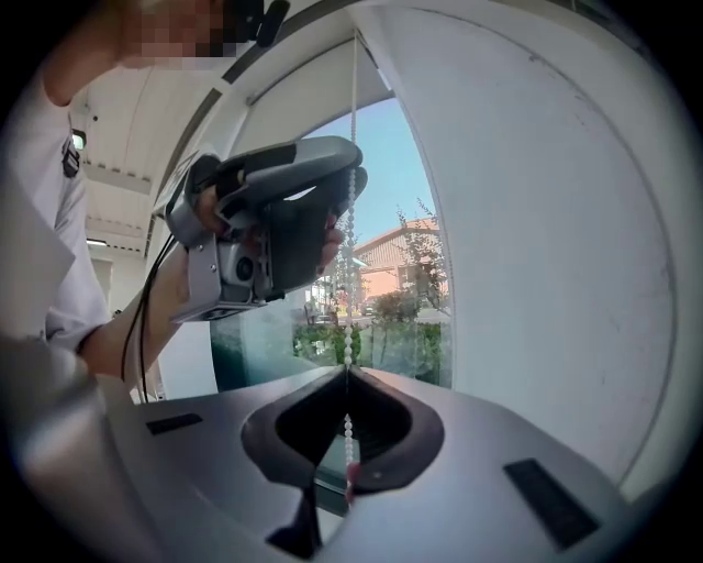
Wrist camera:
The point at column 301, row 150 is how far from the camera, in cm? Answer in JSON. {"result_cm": 8.5}
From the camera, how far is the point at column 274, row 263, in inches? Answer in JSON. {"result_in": 5.3}
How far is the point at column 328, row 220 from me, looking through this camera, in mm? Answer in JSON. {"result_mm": 129}
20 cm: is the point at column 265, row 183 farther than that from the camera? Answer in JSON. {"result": false}
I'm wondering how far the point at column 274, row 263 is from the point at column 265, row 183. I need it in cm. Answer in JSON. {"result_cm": 6.7}
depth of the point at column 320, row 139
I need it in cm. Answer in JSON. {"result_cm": 8.6}
